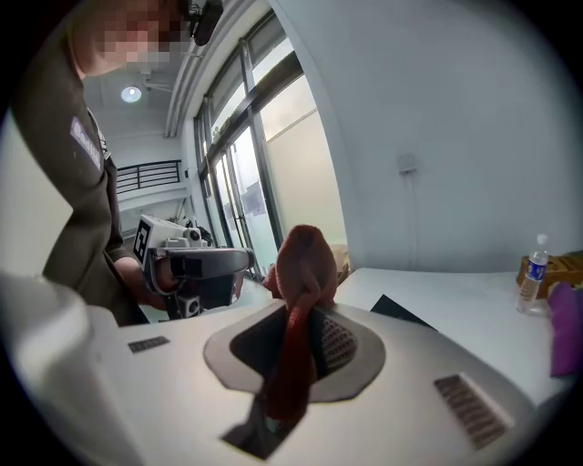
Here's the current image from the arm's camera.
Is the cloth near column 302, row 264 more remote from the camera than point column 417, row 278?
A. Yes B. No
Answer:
B
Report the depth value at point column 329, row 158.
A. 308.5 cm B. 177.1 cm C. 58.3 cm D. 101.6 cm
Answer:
D
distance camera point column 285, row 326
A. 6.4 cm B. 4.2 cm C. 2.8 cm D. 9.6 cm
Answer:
D
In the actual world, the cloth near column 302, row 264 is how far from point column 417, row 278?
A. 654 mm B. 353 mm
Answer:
A
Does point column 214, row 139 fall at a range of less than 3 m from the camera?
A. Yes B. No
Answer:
A
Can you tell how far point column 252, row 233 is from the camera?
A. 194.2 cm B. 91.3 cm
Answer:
A
